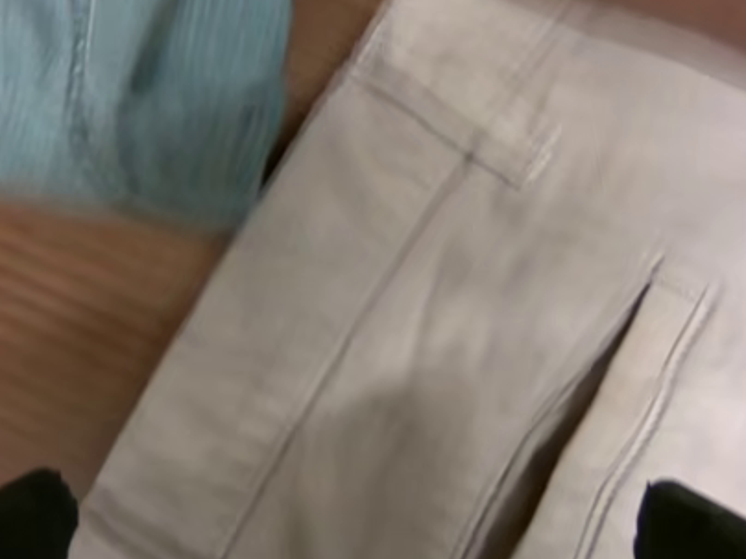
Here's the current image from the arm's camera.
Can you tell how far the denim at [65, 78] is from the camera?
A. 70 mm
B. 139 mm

B

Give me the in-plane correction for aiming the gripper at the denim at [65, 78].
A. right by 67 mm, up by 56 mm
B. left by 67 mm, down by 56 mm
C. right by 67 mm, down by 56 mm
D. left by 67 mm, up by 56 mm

D

